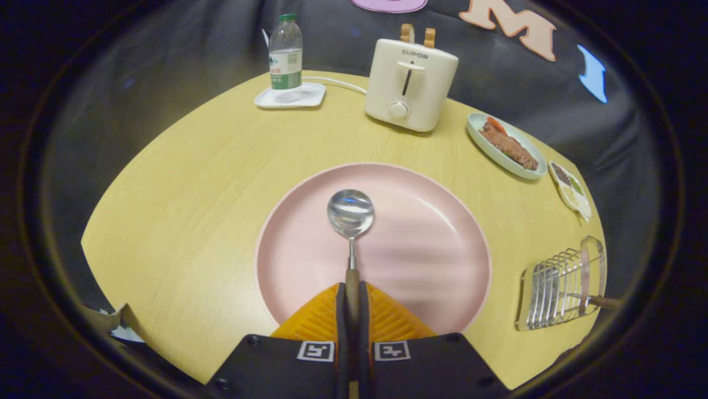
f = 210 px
**The pink plate at pixel 428,247 or the round wooden table at pixel 199,177: which one is farther away from the camera?**
The round wooden table sits farther back.

**Give me the difference in range between the cream toaster at pixel 409,84 and the surface at 446,270, the first being farther. In cm, please.**
Depth difference is 8.1 cm.

**Camera-to-surface at 501,224 range (cm)?**
Around 23.3 cm.

**Tell me the distance from the viewpoint to the spoon at pixel 350,216. In cm, please.**
20.3 cm.

**Give the 3D distance separating the cream toaster at pixel 409,84 and the pink plate at pixel 428,247. In cm, please.**
Close to 26.3 cm.

